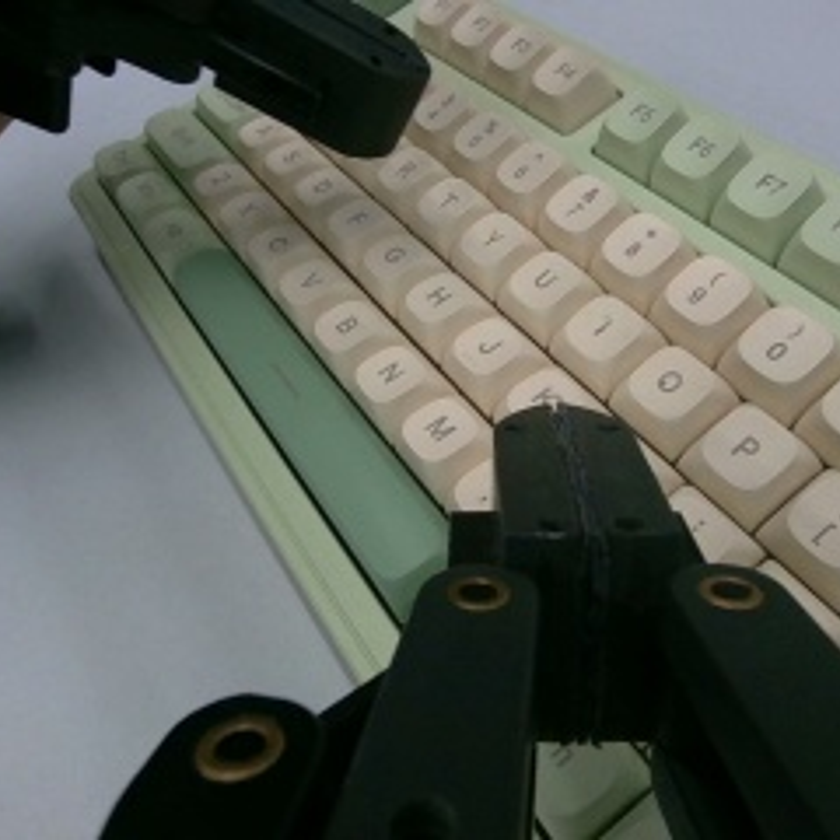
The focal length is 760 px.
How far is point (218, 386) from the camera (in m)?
0.176
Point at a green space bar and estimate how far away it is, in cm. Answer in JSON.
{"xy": [390, 523], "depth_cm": 14.1}
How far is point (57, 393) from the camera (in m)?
0.219
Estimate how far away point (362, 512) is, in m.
0.144
